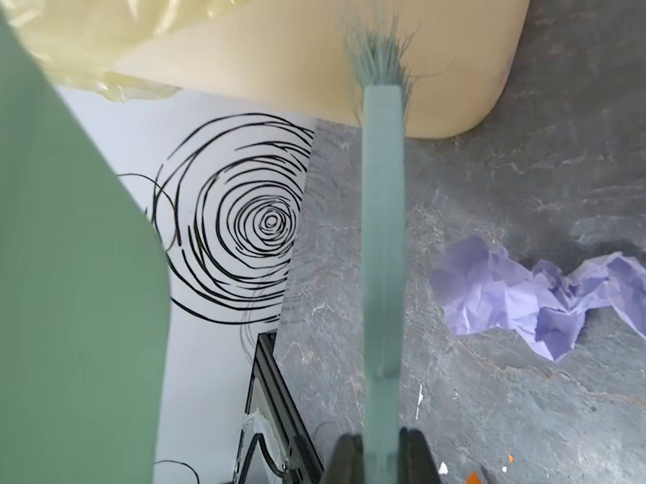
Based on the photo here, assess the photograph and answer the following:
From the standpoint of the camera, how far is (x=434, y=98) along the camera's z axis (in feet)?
0.727

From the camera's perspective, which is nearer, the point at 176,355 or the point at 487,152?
the point at 487,152

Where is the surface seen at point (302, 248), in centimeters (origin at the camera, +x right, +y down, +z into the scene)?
(-2.5, 0.7, 54.5)

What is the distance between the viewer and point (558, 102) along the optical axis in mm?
199

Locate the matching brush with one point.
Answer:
(380, 222)

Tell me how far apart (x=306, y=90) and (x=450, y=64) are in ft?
0.269

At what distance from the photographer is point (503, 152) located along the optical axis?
0.762 ft

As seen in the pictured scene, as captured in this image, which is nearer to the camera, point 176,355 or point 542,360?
point 542,360

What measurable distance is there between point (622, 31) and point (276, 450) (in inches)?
22.16

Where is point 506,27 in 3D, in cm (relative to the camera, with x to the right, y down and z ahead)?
(11.0, -12.0, 21.4)

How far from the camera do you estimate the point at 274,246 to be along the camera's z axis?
2.115 feet

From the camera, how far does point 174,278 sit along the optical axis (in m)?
0.610

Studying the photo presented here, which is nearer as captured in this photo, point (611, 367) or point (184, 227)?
point (611, 367)

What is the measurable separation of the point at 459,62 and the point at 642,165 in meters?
0.106

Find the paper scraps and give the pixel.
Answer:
(555, 300)

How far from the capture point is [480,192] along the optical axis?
0.818ft

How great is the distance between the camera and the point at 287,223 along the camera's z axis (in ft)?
2.098

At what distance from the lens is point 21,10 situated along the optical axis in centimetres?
14.8

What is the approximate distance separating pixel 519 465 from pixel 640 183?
0.156 meters
